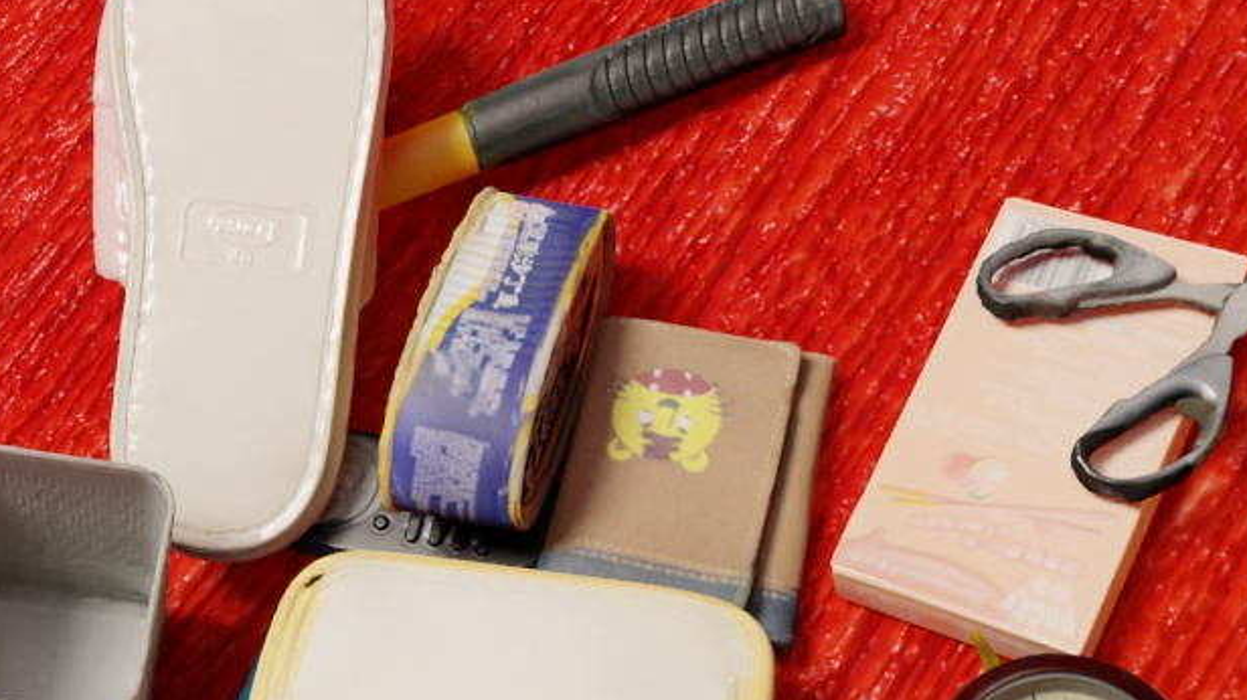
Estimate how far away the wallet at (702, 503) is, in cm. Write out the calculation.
Edge pixels: (741, 336), (670, 587)
True span ≈ 9.1 cm
Apparent span = √((741 - 670)² + (587 - 336)²) = 261 px
Focal length ≈ 1860 px
Depth = focal length × true span / apparent span = 1860 × 9.1 / 261 = 64.9 cm
